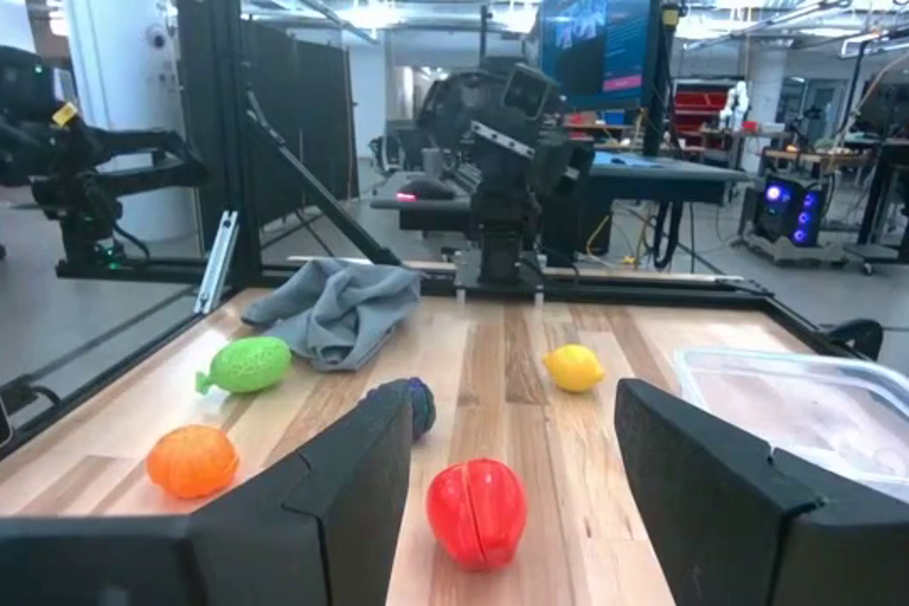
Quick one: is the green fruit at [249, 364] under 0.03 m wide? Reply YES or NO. NO
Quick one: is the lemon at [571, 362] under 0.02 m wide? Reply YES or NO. NO
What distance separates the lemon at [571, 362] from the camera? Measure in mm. about 501 mm
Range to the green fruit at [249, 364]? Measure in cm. about 47.7 cm
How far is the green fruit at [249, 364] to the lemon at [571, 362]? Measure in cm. about 28.6 cm
